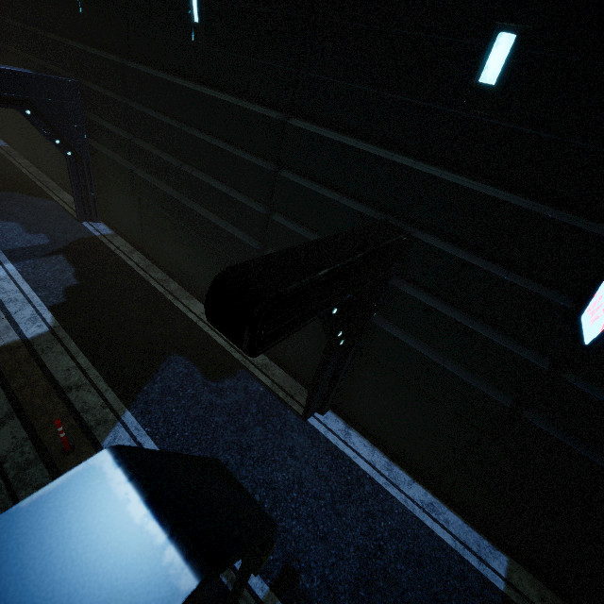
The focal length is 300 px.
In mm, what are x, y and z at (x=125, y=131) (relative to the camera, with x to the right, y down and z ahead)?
(-5637, -5456, 9672)

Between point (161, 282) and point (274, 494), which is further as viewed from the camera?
point (161, 282)

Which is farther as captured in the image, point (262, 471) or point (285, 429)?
point (285, 429)

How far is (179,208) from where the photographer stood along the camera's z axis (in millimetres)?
8875

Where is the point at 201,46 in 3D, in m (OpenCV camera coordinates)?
(-2.23, -5.66, 6.69)

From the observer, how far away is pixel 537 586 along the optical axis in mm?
5672

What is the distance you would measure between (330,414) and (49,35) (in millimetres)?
15407

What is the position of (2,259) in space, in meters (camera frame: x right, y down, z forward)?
(-9.42, -1.35, 9.49)

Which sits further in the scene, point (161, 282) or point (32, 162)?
point (32, 162)

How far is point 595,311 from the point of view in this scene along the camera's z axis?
3.12 metres

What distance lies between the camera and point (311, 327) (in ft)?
24.5

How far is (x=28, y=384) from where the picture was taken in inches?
256

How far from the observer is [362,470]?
6.70m

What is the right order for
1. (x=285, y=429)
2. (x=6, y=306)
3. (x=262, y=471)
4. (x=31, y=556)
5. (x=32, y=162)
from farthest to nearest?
(x=32, y=162) > (x=6, y=306) > (x=285, y=429) > (x=262, y=471) > (x=31, y=556)

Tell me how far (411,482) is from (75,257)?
12266 mm

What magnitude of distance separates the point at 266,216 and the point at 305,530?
6403 millimetres

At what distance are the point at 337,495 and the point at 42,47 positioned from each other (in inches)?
671

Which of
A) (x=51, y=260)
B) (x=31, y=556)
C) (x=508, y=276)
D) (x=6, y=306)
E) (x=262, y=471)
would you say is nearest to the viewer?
(x=31, y=556)

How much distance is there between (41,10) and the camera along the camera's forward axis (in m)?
10.4

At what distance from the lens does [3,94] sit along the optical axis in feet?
29.0

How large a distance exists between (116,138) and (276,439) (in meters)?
10.4

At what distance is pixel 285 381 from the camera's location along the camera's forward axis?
8188 mm

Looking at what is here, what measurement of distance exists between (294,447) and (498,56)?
24.4 ft
